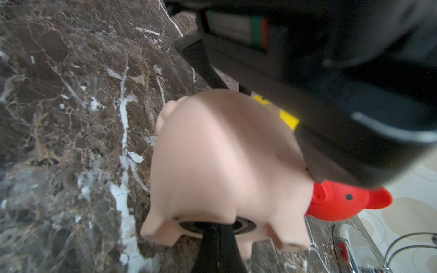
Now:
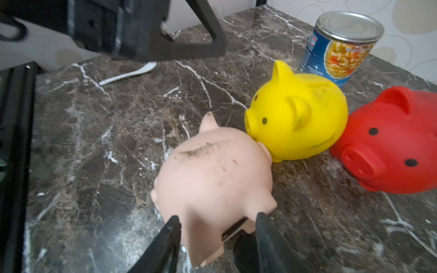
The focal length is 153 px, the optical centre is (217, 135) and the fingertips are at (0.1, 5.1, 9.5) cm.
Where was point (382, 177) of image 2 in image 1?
[327, 204]
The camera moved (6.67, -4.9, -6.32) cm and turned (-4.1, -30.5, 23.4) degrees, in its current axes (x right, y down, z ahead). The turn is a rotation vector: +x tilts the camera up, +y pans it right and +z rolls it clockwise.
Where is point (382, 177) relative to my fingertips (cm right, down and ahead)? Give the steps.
In image 1: (327, 204)
Lens distortion: small
With the camera's turn undone = (327, 204) rotated by (4.1, 30.5, -23.4) degrees = (607, 130)
Shift in x = 607 - 382 = 225 px
Pixels from centre = 607 - 217 = 390 px
Depth = (focal length · move right - pixels from centre · move ahead) / shift = (153 · 6.67 - 390 · (-6.32)) / 225 = (1020.51 - (-2464.8)) / 225 = 3485.31 / 225 = 15.5 cm
Right of the camera ≈ 16.7 cm
Down from the camera ≈ 4.0 cm
Offset = (right, down, depth) - fingertips = (16.7, 4.0, 15.5) - (0.1, 5.1, 9.5) = (16.6, -1.1, 6.0) cm
Is that point where the fingertips would close? no
